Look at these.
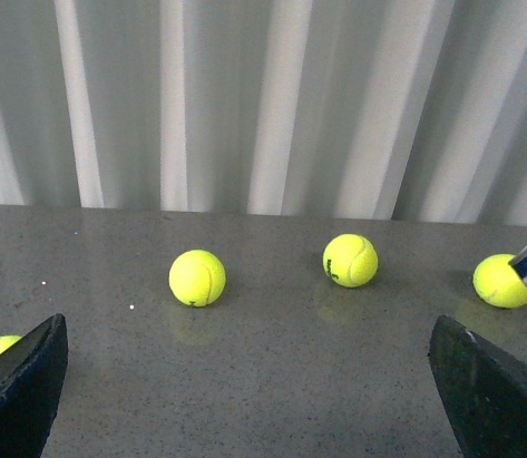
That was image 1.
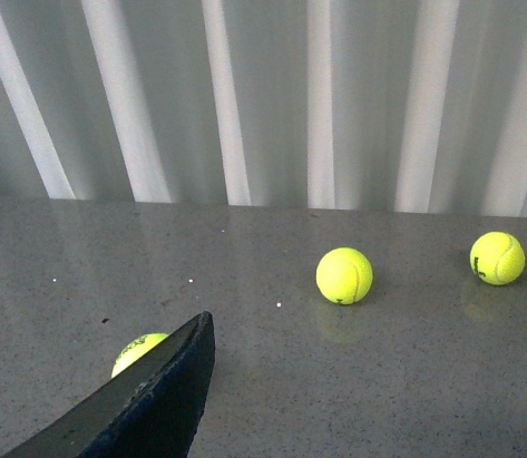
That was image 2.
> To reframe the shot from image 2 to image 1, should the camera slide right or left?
right
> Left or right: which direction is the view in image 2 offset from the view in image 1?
left
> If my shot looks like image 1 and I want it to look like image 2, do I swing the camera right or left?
left
